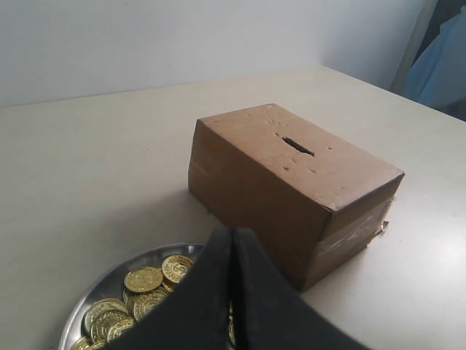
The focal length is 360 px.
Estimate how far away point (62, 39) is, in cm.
59.8
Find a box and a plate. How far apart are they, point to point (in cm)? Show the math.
Box: pixel (269, 171), depth ≈ 33.8 cm
Plate: pixel (109, 286), depth ≈ 31.7 cm
Offset in the image plane ≈ 17.4 cm
Depth offset = 33.8 - 31.7 = 2.1 cm
Total distance = sqrt(offset in the image plane^2 + depth offset^2) = sqrt(17.4^2 + 2.1^2) = 17.5 cm
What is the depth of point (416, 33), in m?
1.290
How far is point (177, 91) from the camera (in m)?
0.758
